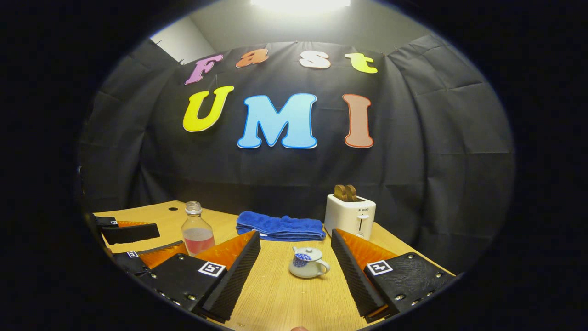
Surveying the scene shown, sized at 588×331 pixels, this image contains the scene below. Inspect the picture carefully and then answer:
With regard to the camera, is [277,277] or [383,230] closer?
[277,277]

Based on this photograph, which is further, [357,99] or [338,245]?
[357,99]

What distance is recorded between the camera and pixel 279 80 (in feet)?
2.085

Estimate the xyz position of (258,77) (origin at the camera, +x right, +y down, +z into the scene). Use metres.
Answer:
(-0.195, -0.574, 0.638)

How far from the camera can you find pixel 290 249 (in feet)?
1.236

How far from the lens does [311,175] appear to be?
616 millimetres

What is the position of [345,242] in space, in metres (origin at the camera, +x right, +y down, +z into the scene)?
(0.048, 0.076, 0.115)

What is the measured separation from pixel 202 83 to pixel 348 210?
3.537 ft

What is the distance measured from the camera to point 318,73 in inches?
25.17

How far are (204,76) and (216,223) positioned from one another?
996 millimetres

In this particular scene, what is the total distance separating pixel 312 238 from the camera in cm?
44.6

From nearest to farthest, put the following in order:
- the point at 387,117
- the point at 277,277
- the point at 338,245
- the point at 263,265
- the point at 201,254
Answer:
the point at 201,254
the point at 338,245
the point at 277,277
the point at 263,265
the point at 387,117

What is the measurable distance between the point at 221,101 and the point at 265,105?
0.242 m

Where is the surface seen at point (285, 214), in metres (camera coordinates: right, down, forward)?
(-0.036, 0.225, 0.630)

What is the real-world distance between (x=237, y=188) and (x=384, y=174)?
695mm

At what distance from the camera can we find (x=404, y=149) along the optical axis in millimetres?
557

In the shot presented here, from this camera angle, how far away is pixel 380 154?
0.615 metres

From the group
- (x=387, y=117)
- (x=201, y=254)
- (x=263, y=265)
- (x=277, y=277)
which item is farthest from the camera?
(x=387, y=117)

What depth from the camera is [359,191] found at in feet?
2.033

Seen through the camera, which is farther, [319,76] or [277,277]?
[319,76]

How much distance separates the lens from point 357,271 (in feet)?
0.220

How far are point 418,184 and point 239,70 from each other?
1180 mm

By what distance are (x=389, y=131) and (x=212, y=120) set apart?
892 millimetres
